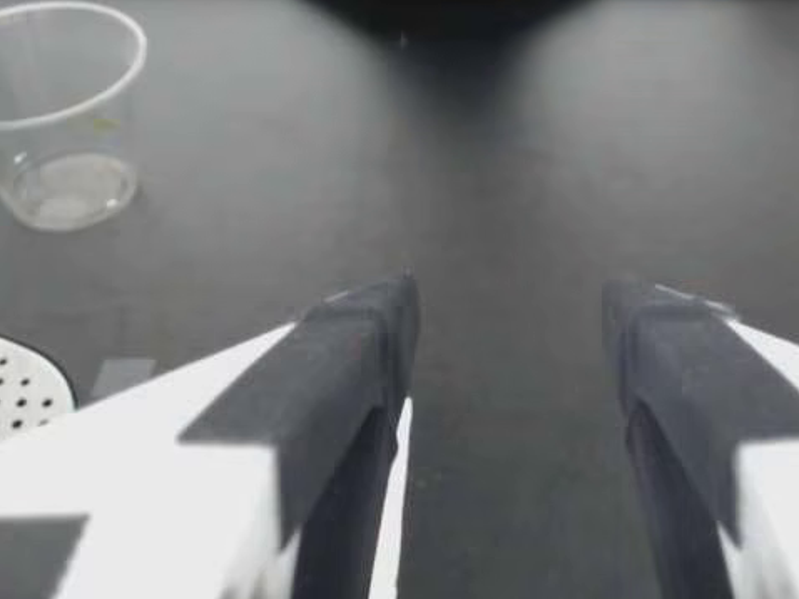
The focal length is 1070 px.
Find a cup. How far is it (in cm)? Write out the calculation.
Position in the image: (50, 69)
Opposite edges: (53, 2), (53, 230)
Span in pixels = 230 - 2 = 228 px
Physical span ≈ 10.0 cm
Distance from the camera = focal length · physical span / span in pixels = 1070 · 10.0 / 228 = 46.9 cm
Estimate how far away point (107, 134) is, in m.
0.44
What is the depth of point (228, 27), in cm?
59.2
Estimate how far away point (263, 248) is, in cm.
46.3
